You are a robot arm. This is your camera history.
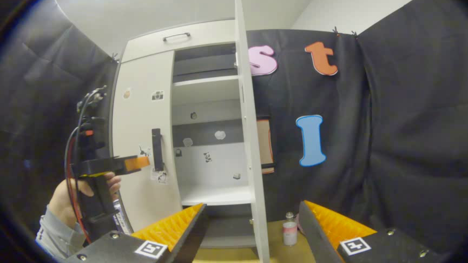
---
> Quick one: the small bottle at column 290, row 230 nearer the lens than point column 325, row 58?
Yes.
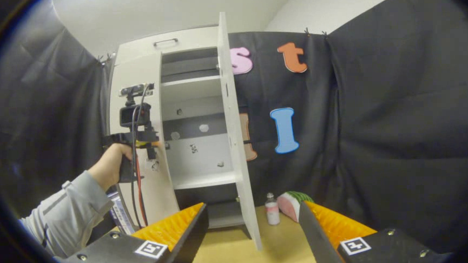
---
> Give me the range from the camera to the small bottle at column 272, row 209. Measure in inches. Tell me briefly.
Roughly 30.6 inches from the viewpoint.
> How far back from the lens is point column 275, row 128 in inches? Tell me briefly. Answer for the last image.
Maybe 41.0 inches.
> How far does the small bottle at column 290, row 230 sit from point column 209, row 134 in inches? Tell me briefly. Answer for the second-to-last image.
25.0 inches or so.
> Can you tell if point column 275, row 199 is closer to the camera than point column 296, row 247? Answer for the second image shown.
No.
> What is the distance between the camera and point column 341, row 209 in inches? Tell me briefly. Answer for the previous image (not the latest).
The camera is 33.3 inches from point column 341, row 209.
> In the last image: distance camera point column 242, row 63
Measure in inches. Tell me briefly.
Approximately 41.5 inches.
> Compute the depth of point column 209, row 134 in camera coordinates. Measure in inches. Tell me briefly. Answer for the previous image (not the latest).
Maybe 33.0 inches.
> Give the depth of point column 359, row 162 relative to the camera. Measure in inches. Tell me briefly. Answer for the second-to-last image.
Its depth is about 32.6 inches.
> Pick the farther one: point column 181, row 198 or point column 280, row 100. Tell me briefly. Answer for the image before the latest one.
Point column 280, row 100 is more distant.
